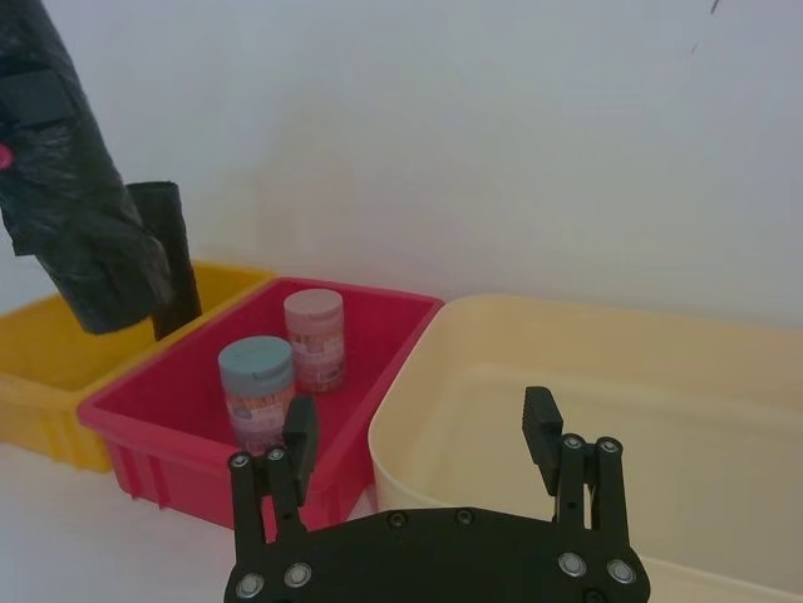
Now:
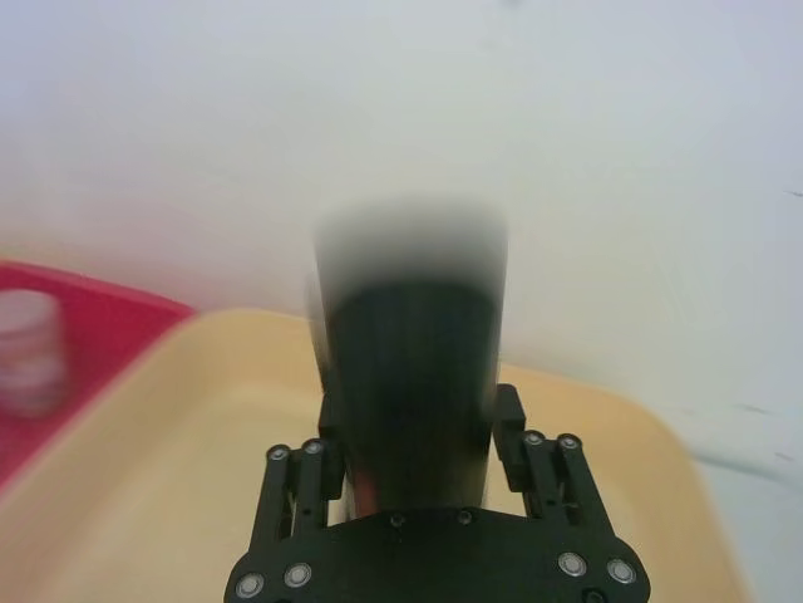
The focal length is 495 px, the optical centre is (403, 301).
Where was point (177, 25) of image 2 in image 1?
[425, 77]
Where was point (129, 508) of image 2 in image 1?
[427, 450]
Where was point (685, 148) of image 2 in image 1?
out of view
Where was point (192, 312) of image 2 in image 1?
[442, 300]
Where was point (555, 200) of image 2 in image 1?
[768, 166]
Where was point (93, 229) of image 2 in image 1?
[335, 252]
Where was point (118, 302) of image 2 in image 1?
[378, 298]
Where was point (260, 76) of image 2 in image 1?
[492, 104]
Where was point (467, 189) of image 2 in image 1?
[679, 170]
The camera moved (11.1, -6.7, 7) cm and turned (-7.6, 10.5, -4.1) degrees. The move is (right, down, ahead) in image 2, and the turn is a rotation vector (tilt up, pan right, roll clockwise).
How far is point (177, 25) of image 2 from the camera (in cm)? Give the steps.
Match in image 1: (425, 77)
Lens distortion: small
Without the rotation = (425, 77) rotated by (7.6, -10.5, 4.1) degrees = (352, -10)
Disparity in x = 352 - 177 = 175 px
Pixels from centre = 352 - 403 = -51 px
Depth = (focal length * move right - pixels from centre * move ahead) / disparity = (495 * 11.1 - (-51) * 7) / 175 = (5494.5 - (-357)) / 175 = 5851.5 / 175 = 33.4 cm
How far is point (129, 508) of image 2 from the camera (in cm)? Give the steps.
Match in image 1: (427, 450)
Lens distortion: small
Without the rotation = (427, 450) rotated by (7.6, -10.5, 4.1) degrees = (328, 380)
Disparity in x = 328 - 129 = 199 px
Pixels from centre = 328 - 403 = -75 px
Depth = (focal length * move right - pixels from centre * move ahead) / disparity = (495 * 11.1 - (-75) * 7) / 199 = (5494.5 - (-525)) / 199 = 6019.5 / 199 = 30.2 cm
